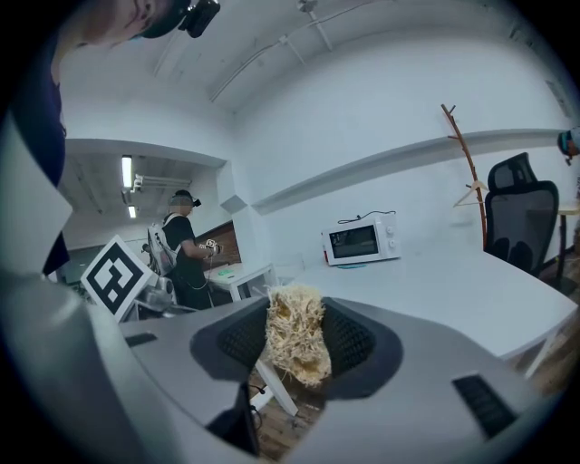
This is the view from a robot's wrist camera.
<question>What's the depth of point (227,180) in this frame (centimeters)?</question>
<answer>158.5 centimeters.</answer>
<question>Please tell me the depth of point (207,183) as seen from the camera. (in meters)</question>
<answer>Somewhere near 2.343 meters.</answer>
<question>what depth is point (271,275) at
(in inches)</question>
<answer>I'd say 55.1 inches.</answer>
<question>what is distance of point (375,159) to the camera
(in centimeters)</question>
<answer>Point (375,159) sits about 95.3 centimeters away.</answer>
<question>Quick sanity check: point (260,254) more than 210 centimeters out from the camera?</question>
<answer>No</answer>
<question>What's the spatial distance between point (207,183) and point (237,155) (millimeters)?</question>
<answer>About 1189 millimeters apart.</answer>
